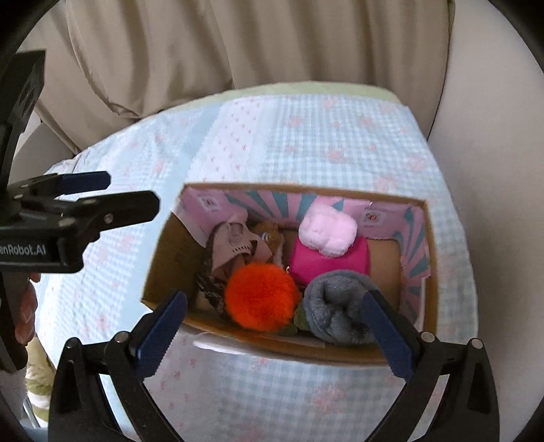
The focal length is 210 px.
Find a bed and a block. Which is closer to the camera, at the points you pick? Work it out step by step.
Bed: pixel (305, 136), depth ~ 40.3 cm
Block: pixel (323, 263), depth ~ 22.0 cm
Depths: 22.0 < 40.3
Answer: block
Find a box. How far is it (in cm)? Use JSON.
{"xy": [429, 272], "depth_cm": 15.4}
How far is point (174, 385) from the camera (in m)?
0.221
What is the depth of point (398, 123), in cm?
37.9
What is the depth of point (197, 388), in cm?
21.6
